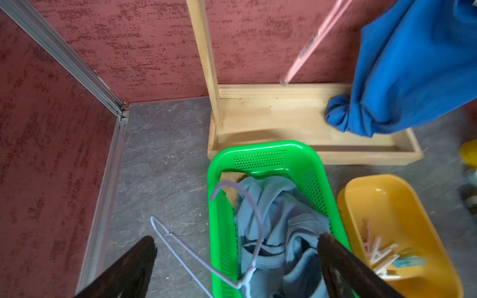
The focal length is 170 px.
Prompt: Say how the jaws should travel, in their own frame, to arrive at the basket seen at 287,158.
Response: 5.3 in to the right / 5.5 in down / 12.8 in forward

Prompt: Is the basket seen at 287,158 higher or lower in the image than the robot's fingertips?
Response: Higher

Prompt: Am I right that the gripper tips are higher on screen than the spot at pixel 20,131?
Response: No

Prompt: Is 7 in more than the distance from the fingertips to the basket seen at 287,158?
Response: No

